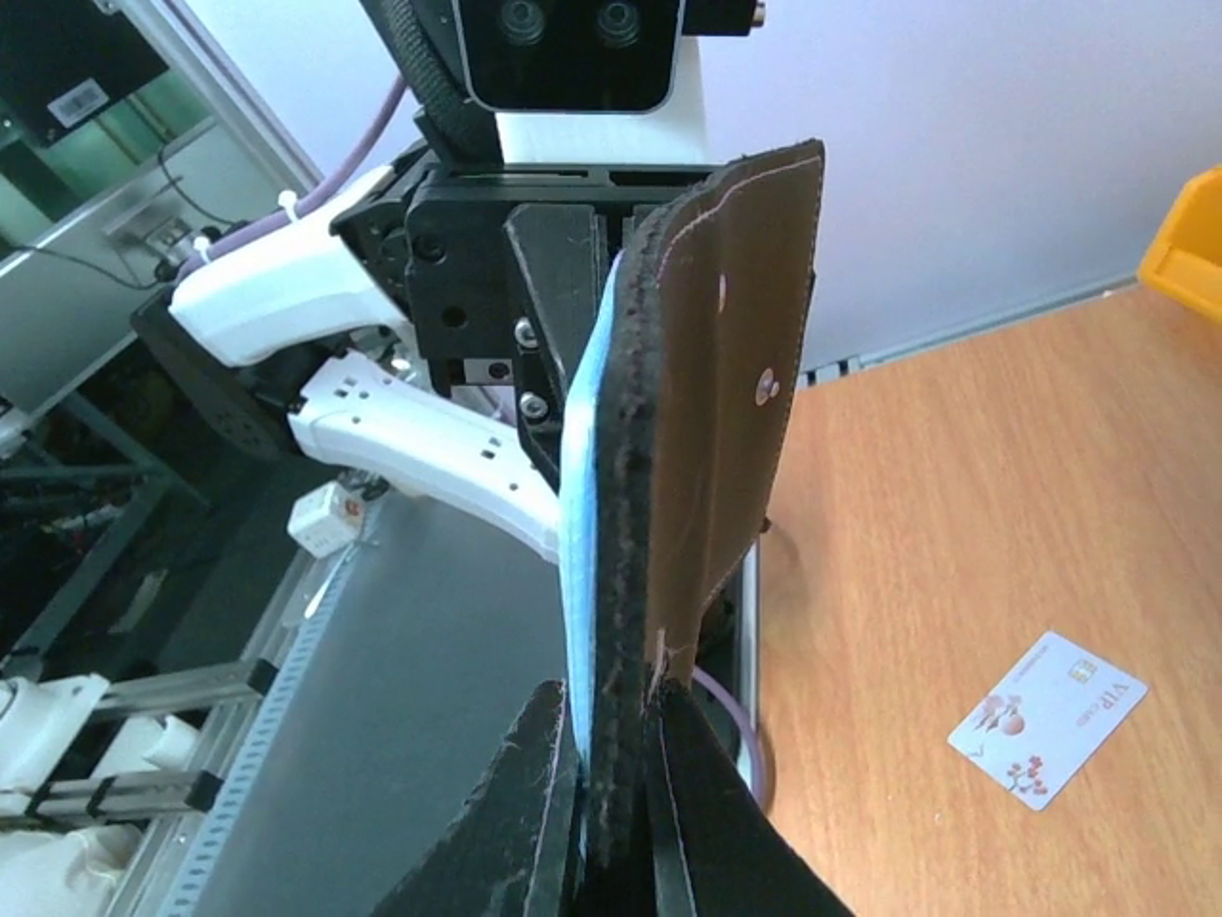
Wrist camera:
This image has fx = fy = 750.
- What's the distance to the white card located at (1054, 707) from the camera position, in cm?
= 38.1
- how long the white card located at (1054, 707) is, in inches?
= 3.3
